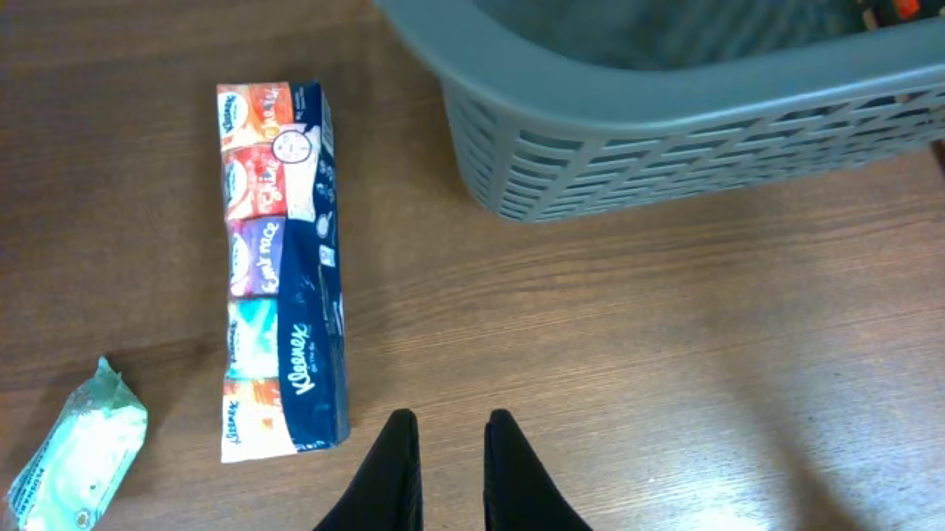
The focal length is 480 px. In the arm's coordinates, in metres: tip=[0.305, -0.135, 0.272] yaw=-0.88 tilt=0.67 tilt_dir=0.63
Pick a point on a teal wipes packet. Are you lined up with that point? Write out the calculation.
Teal wipes packet: pixel (67, 484)
Spot straight below the gripper: (453, 386)
Error right in the image: about -0.254 m
Error up in the image: about -0.065 m
Image right, in the arm's axes = (cos(yaw), sin(yaw)) = (cos(-0.88), sin(-0.88)) = (0.637, -0.771)
Image up, in the arm's axes = (-sin(yaw), cos(yaw)) = (0.771, 0.637)
Move = error right * image right + error up * image up = -0.254 * (0.637, -0.771) + (-0.065) * (0.771, 0.637) = (-0.212, 0.154) m
Target = tip + move = (0.305, -0.135) + (-0.212, 0.154) = (0.093, 0.019) m
Length of the move = sqrt((-0.212)^2 + 0.154^2) = 0.262 m
Lined up (within 0.02 m)? 0.262 >= 0.02, so no
